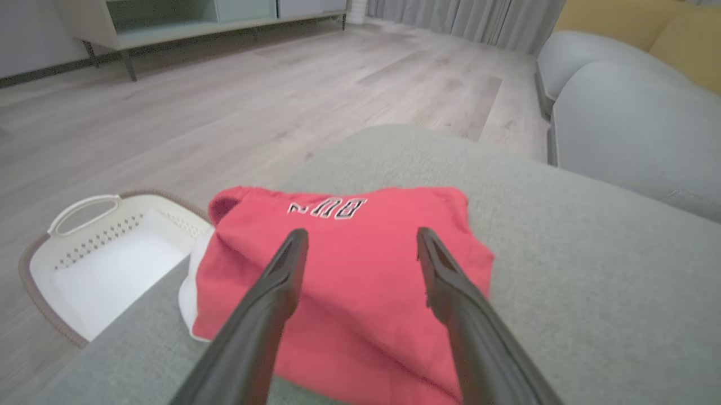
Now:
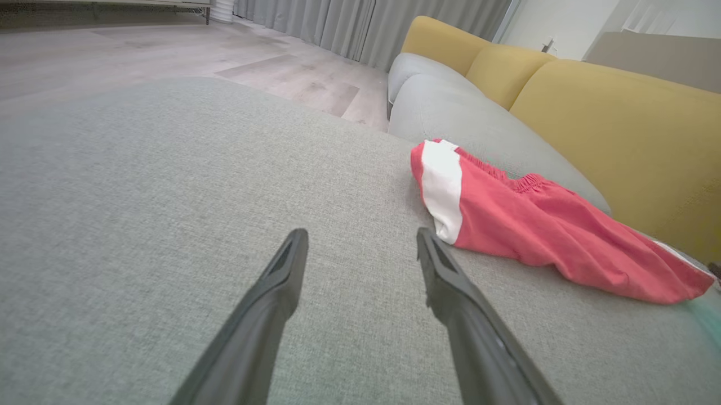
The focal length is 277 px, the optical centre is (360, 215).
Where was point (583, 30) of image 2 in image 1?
out of view
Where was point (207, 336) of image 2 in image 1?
out of view
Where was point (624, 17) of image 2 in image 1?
out of view
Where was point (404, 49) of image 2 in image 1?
[560, 26]
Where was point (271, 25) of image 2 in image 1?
[401, 19]
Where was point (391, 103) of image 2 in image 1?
[551, 99]
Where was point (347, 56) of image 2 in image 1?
[481, 41]
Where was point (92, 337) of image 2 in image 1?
out of view
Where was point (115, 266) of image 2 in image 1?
out of view
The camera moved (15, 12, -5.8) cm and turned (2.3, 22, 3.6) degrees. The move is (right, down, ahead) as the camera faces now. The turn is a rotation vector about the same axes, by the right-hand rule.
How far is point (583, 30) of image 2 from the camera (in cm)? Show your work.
In image 1: out of view, so can't triangulate
Depth ≈ 160.6 cm
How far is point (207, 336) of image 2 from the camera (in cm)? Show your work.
In image 1: out of view, so can't triangulate
Depth ≈ 13.4 cm
